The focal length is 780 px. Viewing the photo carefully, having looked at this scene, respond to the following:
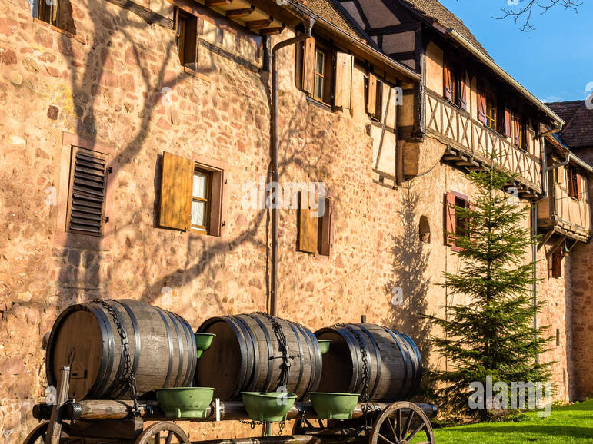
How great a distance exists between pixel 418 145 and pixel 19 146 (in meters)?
9.95

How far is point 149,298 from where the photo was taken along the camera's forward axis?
9.72m

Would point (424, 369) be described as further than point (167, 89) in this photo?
Yes

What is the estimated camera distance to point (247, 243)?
38.5 ft

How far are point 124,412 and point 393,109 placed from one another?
11330mm

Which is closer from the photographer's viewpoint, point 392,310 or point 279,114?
point 279,114

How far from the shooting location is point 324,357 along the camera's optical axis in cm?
900

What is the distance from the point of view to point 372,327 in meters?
9.41

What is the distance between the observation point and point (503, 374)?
1603 centimetres

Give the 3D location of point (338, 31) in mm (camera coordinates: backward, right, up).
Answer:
(-13295, 706, 3245)

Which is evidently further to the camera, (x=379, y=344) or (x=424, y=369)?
(x=424, y=369)

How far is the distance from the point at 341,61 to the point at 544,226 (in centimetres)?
1245

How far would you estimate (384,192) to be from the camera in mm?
15778

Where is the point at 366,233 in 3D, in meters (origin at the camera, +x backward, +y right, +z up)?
(-15.01, 1.35, -0.23)

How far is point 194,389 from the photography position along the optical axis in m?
6.39

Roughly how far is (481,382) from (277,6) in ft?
29.6

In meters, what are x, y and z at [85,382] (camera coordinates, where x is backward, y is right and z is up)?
(-6.42, -1.76, -1.34)

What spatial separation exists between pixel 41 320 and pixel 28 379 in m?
0.64

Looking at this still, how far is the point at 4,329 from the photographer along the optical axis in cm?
787

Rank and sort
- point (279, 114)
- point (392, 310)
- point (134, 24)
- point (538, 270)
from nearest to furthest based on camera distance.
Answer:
point (134, 24)
point (279, 114)
point (392, 310)
point (538, 270)

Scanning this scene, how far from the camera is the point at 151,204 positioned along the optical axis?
9.87 metres

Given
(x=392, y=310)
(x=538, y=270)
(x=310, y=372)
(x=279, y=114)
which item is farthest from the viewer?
(x=538, y=270)

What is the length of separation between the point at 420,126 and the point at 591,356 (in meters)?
15.5
